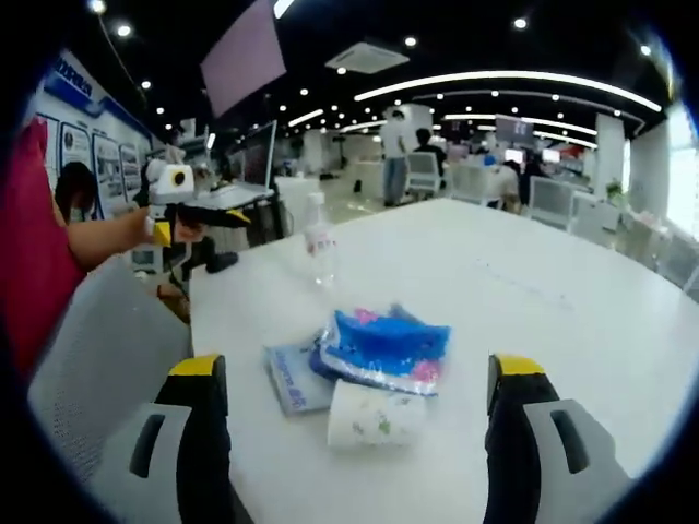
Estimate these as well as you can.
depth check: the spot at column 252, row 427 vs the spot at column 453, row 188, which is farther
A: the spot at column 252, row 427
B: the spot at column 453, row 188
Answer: B
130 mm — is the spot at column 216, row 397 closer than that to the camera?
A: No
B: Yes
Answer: B
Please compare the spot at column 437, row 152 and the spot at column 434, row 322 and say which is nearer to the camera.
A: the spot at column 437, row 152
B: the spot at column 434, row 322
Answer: B
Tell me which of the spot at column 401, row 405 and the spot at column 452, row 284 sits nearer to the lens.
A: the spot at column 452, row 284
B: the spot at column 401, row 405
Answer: B
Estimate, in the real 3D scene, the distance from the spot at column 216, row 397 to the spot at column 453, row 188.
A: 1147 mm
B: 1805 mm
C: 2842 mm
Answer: C
